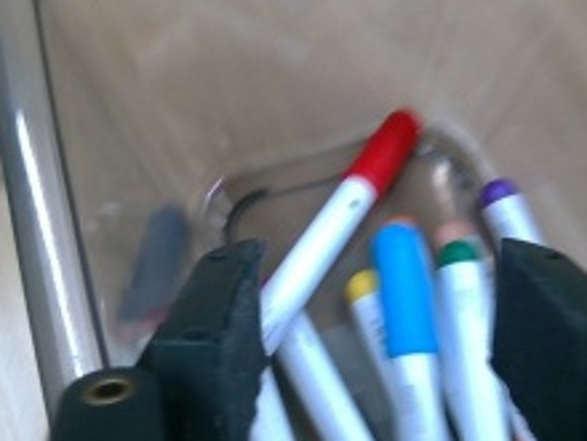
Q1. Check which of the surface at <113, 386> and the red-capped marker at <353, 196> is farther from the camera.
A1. The red-capped marker at <353, 196> lies farther out.

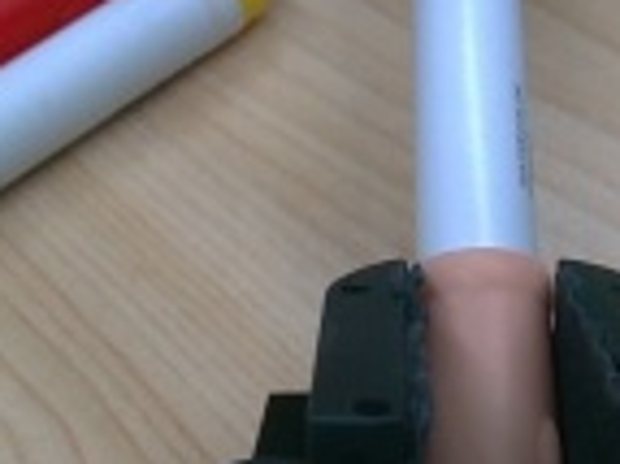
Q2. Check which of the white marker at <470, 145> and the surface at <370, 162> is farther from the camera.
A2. The surface at <370, 162> lies farther out.

